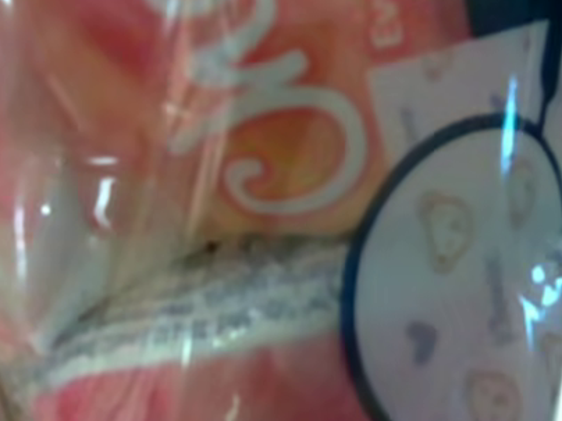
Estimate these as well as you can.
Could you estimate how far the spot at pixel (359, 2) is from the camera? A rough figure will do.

0.11 metres, roughly.

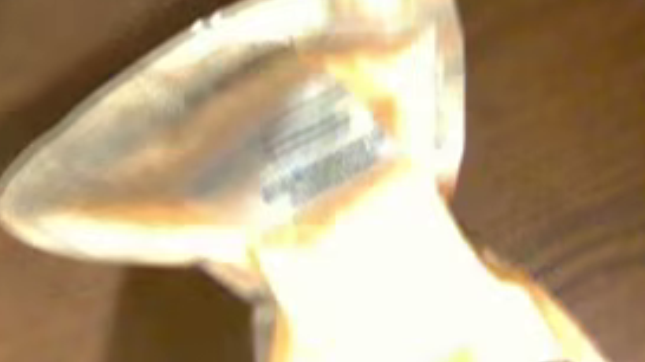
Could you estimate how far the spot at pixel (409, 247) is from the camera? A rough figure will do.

0.23 metres, roughly.

